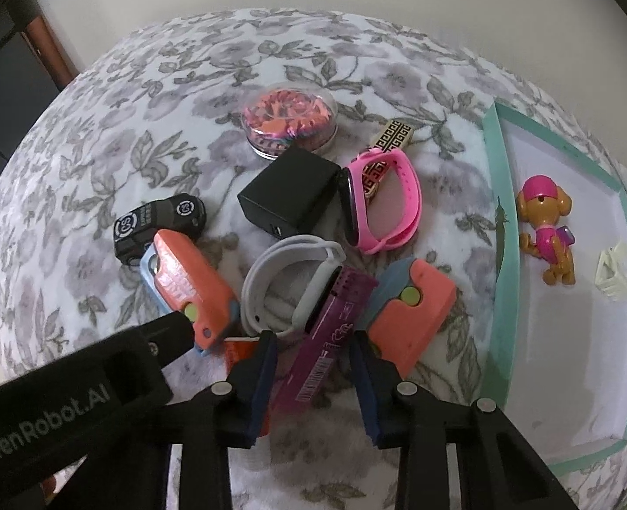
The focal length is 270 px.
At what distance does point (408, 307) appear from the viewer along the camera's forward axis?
0.13 meters

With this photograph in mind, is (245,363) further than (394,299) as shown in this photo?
No

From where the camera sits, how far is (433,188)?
17.5cm

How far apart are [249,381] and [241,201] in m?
0.10

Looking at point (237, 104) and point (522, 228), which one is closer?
point (522, 228)

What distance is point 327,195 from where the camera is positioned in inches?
5.94

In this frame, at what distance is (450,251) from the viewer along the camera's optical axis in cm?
15.8

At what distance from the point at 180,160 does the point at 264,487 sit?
242 millimetres

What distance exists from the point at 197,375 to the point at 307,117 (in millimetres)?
180

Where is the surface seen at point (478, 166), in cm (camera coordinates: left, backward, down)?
(-13.4, -18.2, -7.3)

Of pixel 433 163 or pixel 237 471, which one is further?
pixel 433 163

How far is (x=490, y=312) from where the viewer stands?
0.469 ft

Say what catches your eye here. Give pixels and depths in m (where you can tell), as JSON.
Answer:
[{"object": "purple bar-shaped package", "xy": [326, 335], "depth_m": 0.113}, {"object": "teal tray", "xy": [501, 265], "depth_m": 0.145}, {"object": "gray band", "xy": [288, 291]}]

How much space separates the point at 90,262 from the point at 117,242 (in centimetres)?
6.0

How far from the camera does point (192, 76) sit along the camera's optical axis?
24.3 cm

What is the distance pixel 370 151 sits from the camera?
0.15m

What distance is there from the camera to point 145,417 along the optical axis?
2.27 inches

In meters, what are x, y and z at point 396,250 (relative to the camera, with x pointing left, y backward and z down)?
(-0.051, -0.159, -0.003)
